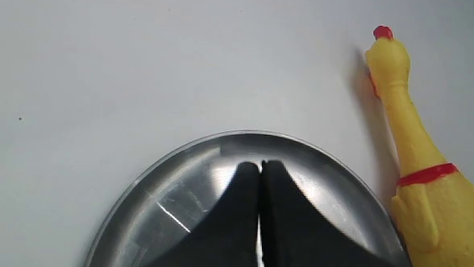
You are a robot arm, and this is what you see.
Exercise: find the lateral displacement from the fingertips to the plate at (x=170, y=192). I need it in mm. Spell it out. seventy-one millimetres left
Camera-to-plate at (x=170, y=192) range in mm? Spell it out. three hundred nineteen millimetres
